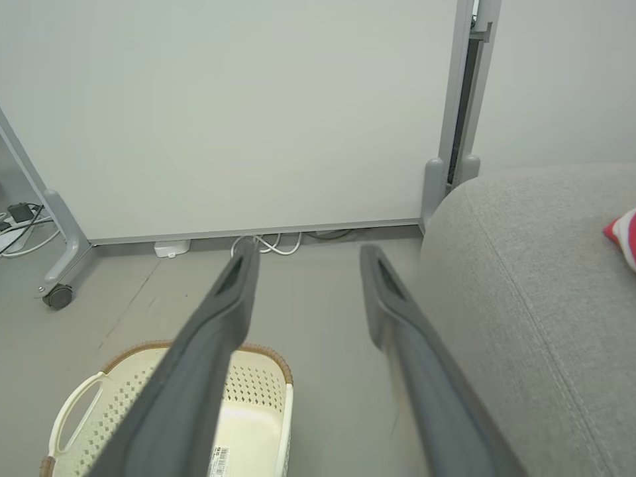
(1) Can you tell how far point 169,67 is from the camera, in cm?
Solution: 62.3 cm
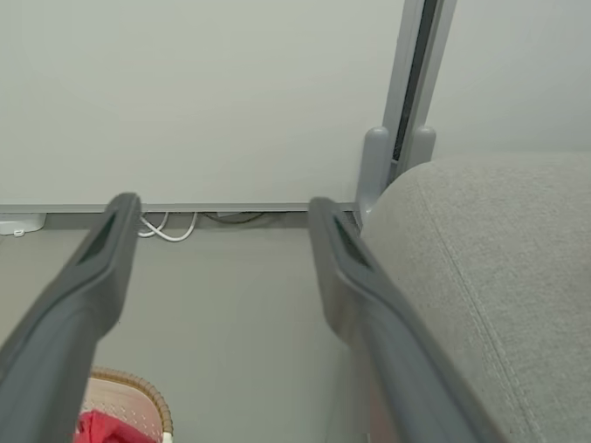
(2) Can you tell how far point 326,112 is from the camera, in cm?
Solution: 73.1 cm
